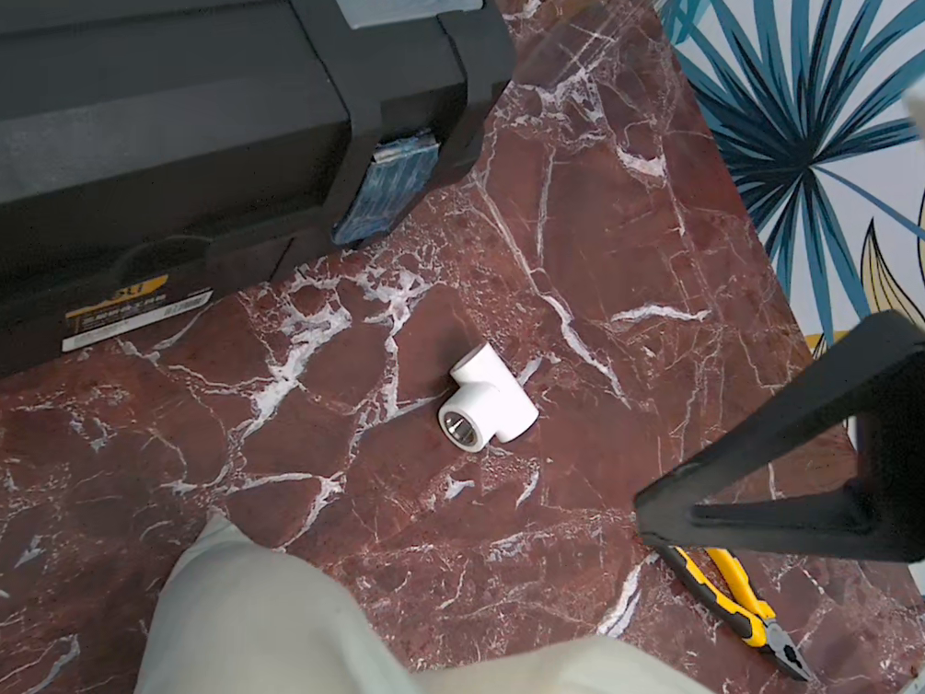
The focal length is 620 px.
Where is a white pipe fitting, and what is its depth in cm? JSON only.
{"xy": [488, 411], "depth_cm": 41.9}
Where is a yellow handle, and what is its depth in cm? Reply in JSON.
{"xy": [734, 572], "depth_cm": 50.2}
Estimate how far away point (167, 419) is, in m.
0.366
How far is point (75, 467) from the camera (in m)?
0.339
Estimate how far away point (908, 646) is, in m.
0.585
